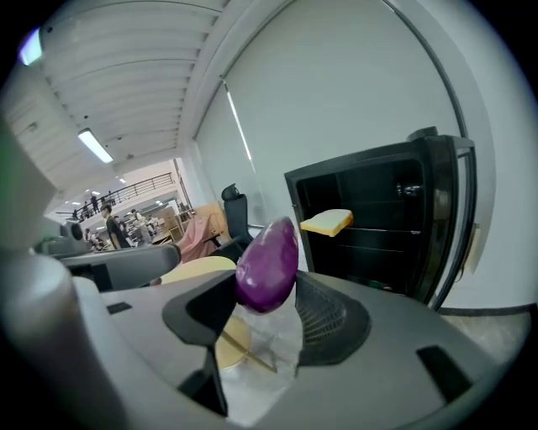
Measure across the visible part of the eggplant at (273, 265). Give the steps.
True size ≈ 4.9 cm
Edges: (236, 265), (298, 265)
Size in the image = 298 − 236 = 62 px
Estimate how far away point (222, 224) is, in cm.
221.5
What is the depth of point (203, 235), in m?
1.648
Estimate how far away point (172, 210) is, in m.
3.630
